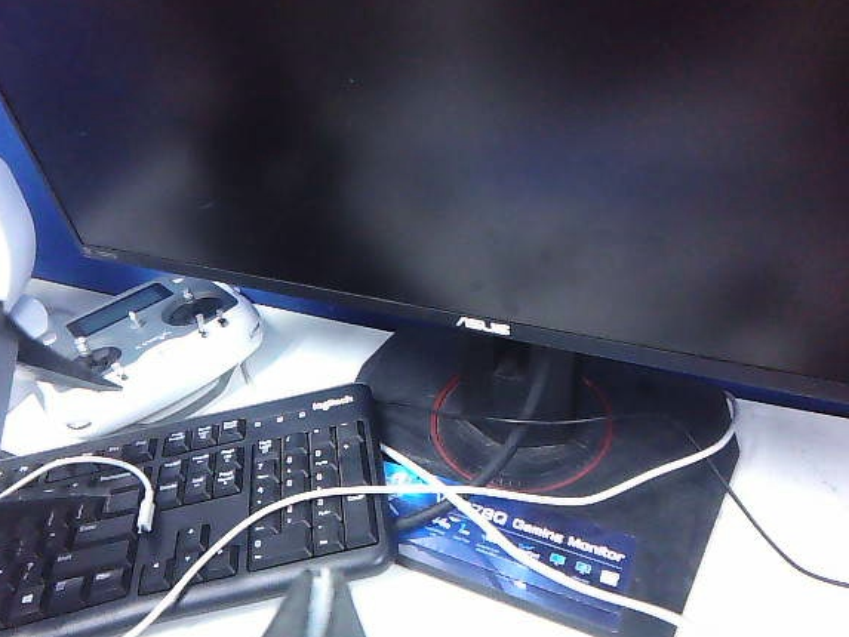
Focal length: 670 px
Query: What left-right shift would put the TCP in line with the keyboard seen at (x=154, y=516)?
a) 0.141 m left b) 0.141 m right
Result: a)
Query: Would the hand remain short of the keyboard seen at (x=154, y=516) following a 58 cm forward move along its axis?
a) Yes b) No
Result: b)
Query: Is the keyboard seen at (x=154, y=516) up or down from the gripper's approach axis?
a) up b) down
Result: b)
